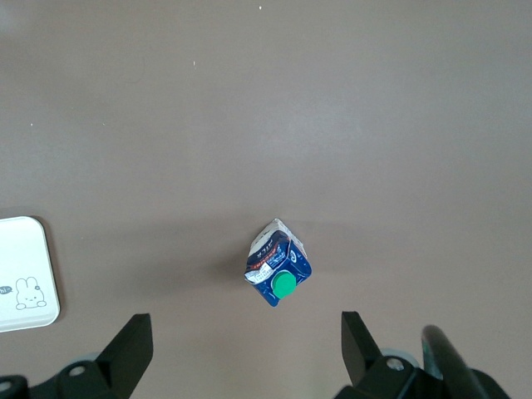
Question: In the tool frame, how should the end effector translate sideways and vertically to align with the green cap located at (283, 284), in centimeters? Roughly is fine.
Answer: You'd move 3 centimeters right and 8 centimeters down.

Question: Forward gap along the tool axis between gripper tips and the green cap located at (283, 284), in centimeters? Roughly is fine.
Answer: Around 26 centimeters forward.

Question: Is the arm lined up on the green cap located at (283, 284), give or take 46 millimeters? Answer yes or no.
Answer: No.

